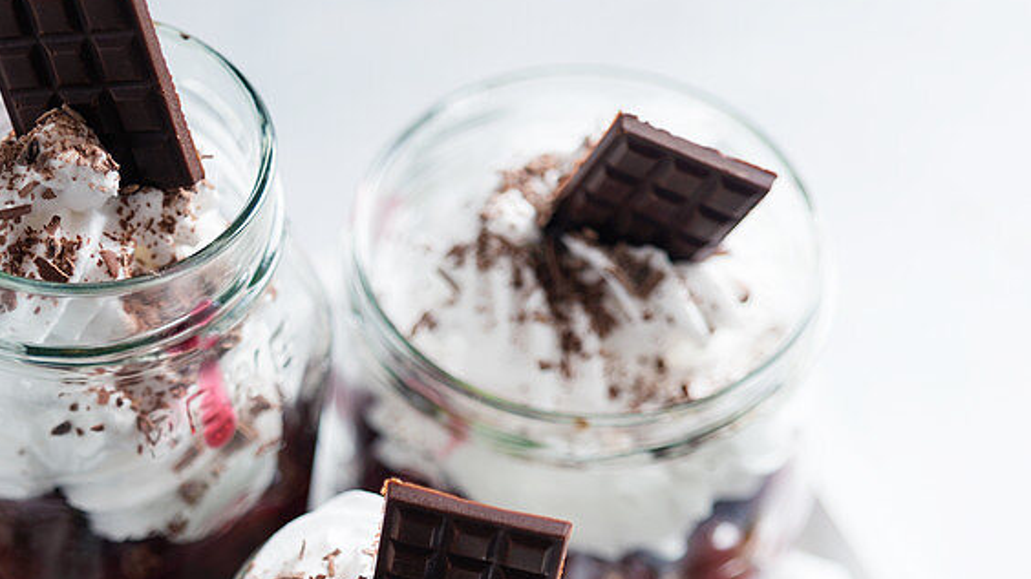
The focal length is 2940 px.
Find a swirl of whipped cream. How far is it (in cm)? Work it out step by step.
Position in the image: (587, 357)
Endpoints: (377, 300), (792, 417)
Apparent span = sqrt((792 - 377)**2 + (417 - 300)**2) = 431 px
Actual span ~ 7.4 cm
Distance = focal length * actual span / apparent span = 2940 * 7.4 / 431 = 50.5 cm
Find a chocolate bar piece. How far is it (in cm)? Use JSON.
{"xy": [86, 64], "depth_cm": 45.3}
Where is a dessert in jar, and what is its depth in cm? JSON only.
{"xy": [68, 399], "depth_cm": 45.7}
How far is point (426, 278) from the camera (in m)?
0.515
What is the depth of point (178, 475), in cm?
46.7
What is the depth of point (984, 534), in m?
0.618
